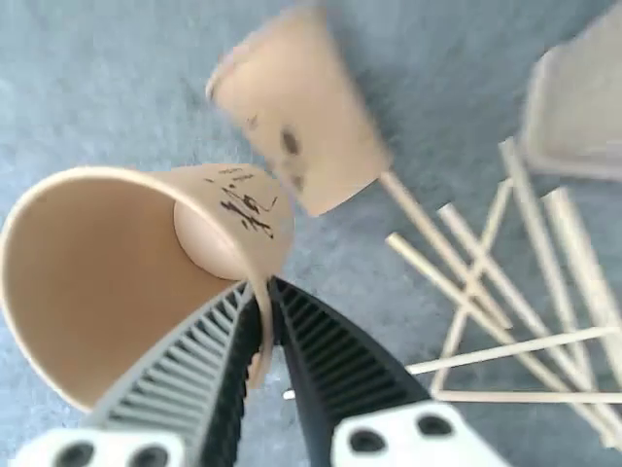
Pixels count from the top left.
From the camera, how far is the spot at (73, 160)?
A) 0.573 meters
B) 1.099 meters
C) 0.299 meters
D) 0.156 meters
C) 0.299 meters
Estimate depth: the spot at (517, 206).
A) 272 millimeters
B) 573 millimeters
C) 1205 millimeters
A) 272 millimeters
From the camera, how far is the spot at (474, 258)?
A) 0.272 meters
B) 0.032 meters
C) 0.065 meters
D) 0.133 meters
A) 0.272 meters
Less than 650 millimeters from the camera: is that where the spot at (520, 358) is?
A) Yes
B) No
A) Yes
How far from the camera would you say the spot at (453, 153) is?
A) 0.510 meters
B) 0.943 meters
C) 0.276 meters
C) 0.276 meters
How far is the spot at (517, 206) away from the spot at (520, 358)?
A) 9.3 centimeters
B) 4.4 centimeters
A) 9.3 centimeters
